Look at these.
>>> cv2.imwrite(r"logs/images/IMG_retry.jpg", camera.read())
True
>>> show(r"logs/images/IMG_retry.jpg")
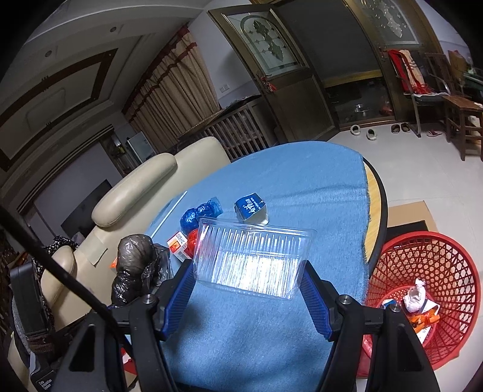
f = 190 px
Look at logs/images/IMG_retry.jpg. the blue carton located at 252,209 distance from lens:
38.4 centimetres
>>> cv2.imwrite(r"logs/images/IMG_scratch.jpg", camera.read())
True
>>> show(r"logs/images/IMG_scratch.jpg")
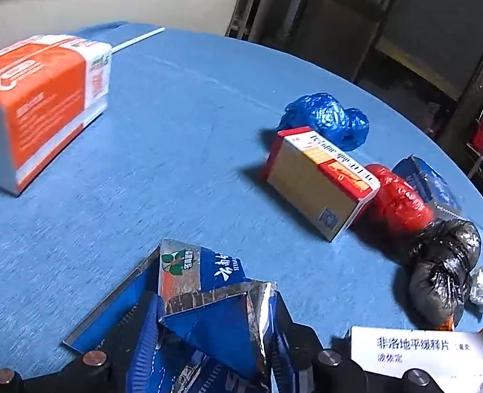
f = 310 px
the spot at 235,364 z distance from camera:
9.4 centimetres
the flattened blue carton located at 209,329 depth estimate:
10.3 centimetres
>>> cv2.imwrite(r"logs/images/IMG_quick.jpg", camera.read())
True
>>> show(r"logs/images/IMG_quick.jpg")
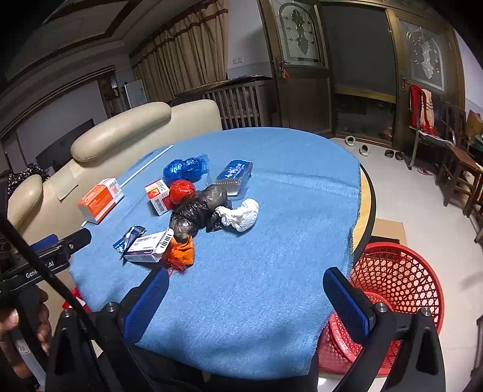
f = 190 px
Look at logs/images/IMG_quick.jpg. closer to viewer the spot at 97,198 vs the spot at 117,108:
The spot at 97,198
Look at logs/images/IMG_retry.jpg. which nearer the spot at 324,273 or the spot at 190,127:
The spot at 324,273
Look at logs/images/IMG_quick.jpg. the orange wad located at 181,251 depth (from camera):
25.1 centimetres
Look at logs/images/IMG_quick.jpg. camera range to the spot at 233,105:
209.0 centimetres
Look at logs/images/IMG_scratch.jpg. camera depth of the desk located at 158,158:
23.9 centimetres
